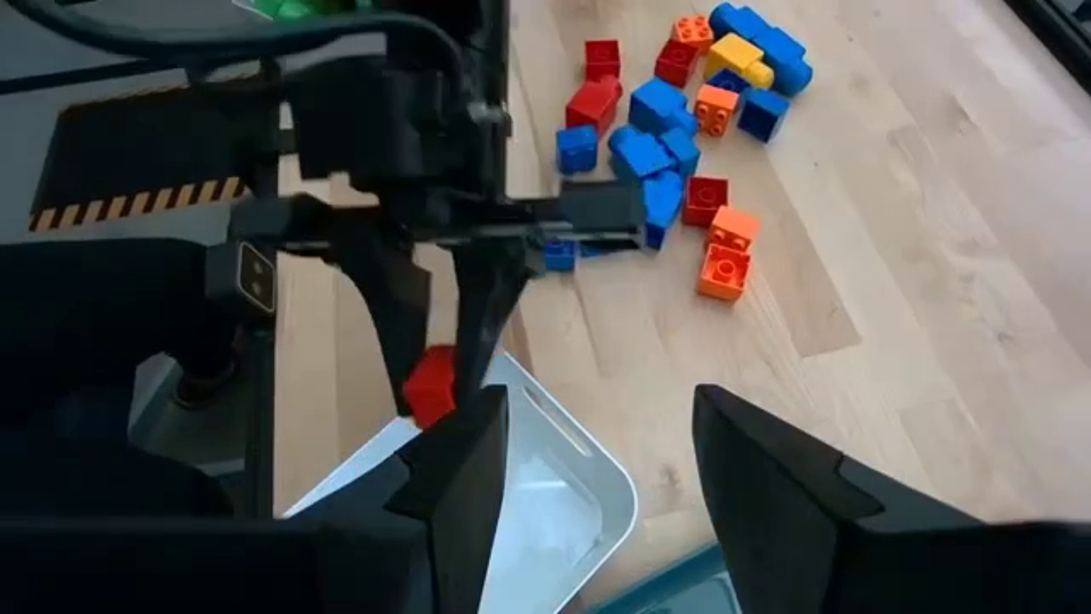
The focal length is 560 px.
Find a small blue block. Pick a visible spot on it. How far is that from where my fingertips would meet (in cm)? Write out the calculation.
Where the fingertips would meet: at (601, 404), depth ~ 10.9 cm
Small blue block: at (679, 145), depth ~ 44.3 cm
Forward = object depth - fingertip depth = 44.3 - 10.9 = 33.4 cm
Right of the fingertips ~ 9.5 cm
Down from the fingertips ~ -15.0 cm
Total distance = sqrt(forward**2 + right**2 + down**2) = sqrt(33.4**2 + 9.5**2 + (-15.0)**2) = 37.8 cm
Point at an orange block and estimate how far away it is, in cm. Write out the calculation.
Pixel: (718, 101)
Edge pixels: (707, 132), (720, 90)
Apparent size = sqrt((720 - 707)**2 + (132 - 90)**2) = 44 px
Actual size ~ 3.5 cm
Depth = focal length * actual size / apparent size = 560 * 3.5 / 44 = 44.5 cm
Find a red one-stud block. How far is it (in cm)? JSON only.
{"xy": [430, 384], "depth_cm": 24.1}
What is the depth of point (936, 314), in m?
0.40
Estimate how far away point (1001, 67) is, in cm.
50.8
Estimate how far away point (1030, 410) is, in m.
0.37
